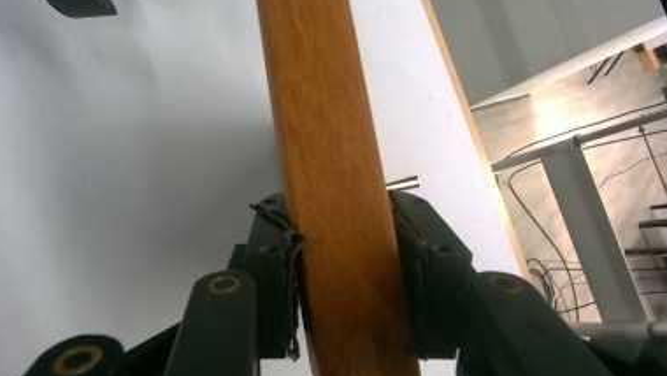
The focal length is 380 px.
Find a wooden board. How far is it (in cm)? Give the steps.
Pixel: (353, 303)
Edge pixels: (287, 198), (383, 181)
Span in the image = √((383 − 287)² + (198 − 181)²) = 97 px
Real span ≈ 2.3 cm
Distance from the camera = focal length × real span ÷ span in the image = 380 × 2.3 ÷ 97 = 9.0 cm
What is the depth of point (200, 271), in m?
0.19
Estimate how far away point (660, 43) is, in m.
5.62
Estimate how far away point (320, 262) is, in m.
0.09
